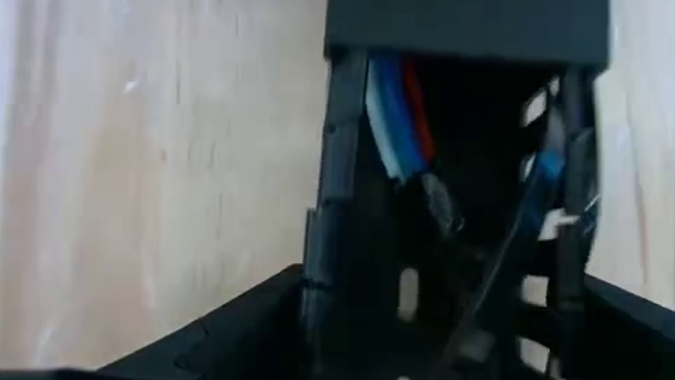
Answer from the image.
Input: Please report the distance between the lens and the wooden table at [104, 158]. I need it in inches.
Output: 4.6
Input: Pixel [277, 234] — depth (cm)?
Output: 11.7
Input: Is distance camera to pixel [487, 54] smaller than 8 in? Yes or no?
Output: Yes
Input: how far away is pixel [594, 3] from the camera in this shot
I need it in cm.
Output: 8.2
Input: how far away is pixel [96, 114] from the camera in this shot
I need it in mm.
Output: 119
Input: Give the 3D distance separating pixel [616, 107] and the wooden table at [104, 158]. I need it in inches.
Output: 5.5
